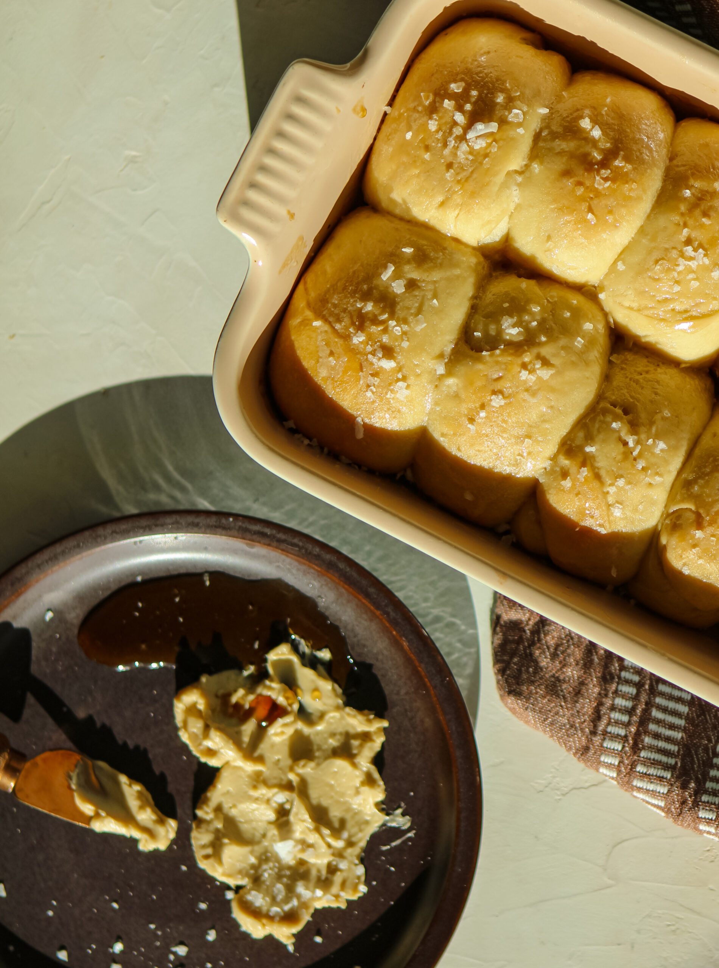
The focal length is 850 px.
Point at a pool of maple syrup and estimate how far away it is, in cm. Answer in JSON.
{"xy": [206, 621], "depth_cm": 36.9}
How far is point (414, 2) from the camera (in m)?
0.30
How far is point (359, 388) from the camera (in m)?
0.30
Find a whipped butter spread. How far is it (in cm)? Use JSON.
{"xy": [282, 789], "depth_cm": 35.9}
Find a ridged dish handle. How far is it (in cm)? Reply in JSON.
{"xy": [298, 163], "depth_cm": 29.0}
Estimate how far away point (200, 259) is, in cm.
37.6
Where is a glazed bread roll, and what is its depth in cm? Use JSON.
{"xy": [372, 336], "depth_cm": 29.9}
